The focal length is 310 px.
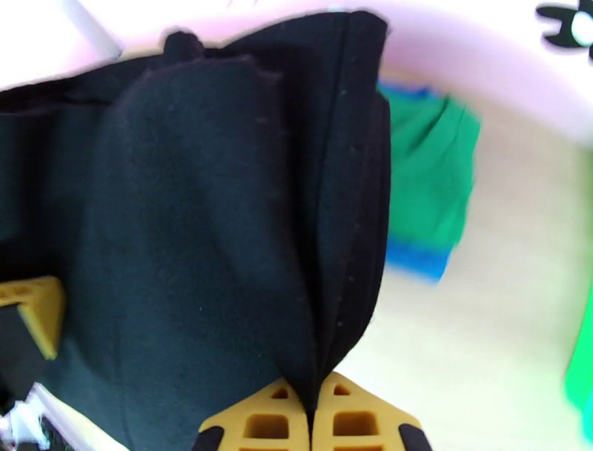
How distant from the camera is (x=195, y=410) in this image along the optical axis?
0.109 meters

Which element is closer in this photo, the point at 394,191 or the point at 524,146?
the point at 394,191

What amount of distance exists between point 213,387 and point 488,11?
381 millimetres

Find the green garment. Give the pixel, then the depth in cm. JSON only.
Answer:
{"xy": [426, 171], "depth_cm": 26.1}

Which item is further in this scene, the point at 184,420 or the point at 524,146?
the point at 524,146

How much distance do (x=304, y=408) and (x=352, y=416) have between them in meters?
0.012

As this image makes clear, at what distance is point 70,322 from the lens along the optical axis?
0.124 metres

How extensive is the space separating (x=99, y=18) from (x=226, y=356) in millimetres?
679

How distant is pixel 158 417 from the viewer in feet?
0.369

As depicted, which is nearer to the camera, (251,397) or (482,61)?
(251,397)

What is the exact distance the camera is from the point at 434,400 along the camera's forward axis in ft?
0.857

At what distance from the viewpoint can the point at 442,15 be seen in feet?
0.819

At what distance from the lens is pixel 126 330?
0.116m

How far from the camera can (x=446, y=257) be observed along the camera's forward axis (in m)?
0.277

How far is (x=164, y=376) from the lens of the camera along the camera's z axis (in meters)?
0.111

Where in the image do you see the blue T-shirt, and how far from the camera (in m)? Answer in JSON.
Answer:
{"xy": [417, 261], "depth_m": 0.281}

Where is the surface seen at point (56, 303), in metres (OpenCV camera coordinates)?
(-0.128, 0.036, 0.116)

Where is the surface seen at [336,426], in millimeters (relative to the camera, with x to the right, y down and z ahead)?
(8, 49, 68)

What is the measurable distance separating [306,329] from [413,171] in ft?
0.728
